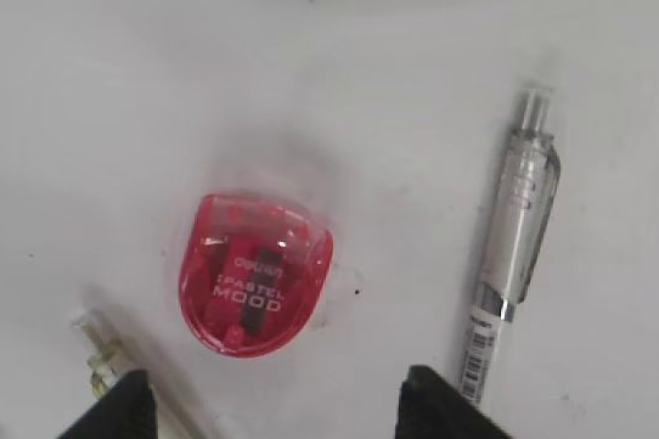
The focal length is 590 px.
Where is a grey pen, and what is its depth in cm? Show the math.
Location: (533, 167)
Opposite edges: (486, 243), (537, 255)
Size in pixels = √((537 - 486)² + (255 - 243)²) = 52 px
True size ≈ 1.4 cm
Distance = focal length · true size / size in pixels = 590 · 1.4 / 52 = 15.9 cm
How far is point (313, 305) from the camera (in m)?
0.155
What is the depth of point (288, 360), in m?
0.178
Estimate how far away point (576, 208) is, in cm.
16.8
